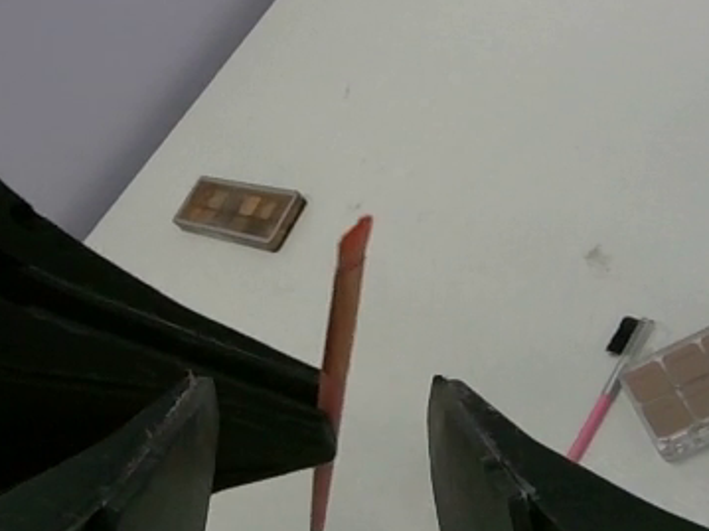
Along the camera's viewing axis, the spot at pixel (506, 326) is 471 millimeters out.
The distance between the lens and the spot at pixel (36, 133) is 731 millimeters.
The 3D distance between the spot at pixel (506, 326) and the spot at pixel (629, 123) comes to 159 millimeters.
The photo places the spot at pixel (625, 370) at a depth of 419 millimeters.
